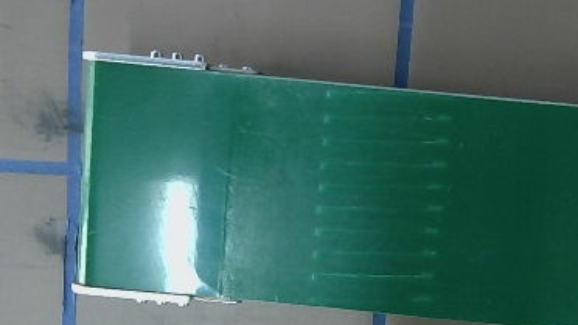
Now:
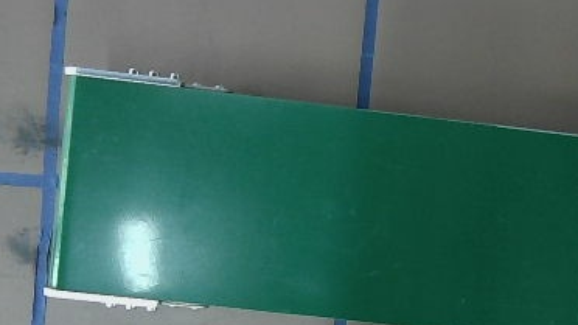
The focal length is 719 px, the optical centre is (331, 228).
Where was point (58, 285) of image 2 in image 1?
[86, 281]
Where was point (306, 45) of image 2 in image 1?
[339, 17]
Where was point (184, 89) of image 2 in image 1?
[209, 72]
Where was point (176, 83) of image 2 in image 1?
[200, 65]
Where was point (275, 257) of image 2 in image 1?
[311, 249]
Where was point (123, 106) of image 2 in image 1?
[146, 92]
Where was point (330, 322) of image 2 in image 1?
[369, 315]
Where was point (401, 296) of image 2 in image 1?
[445, 288]
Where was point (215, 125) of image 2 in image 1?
[243, 110]
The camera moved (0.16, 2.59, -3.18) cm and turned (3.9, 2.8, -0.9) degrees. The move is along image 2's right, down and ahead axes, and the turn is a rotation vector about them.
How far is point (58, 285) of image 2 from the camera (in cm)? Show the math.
Same point in image 1: (86, 281)
Lens distortion: small
Without the rotation = (86, 281) rotated by (-3.9, -2.8, 0.9) degrees = (43, 328)
Parallax in y = 328 - 285 = 43 px
Pixels from centre = 328 - 228 = 100 px
Depth = (focal length * move down - pixels from centre * move ahead) / parallax = (719 * 2.59 - 100 * (-3.18)) / 43 = (1862.21 - (-318)) / 43 = 2180.21 / 43 = 50.7 cm
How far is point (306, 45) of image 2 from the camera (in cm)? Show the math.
Same point in image 1: (339, 17)
Lens distortion: small
Without the rotation = (339, 17) rotated by (-3.9, -2.8, 0.9) degrees = (307, 69)
Parallax in y = 69 - 45 = 24 px
Pixels from centre = 69 - 228 = -159 px
Depth = (focal length * move down - pixels from centre * move ahead) / parallax = (719 * 2.59 - (-159) * (-3.18)) / 24 = (1862.21 - 505.62) / 24 = 1356.59 / 24 = 56.5 cm
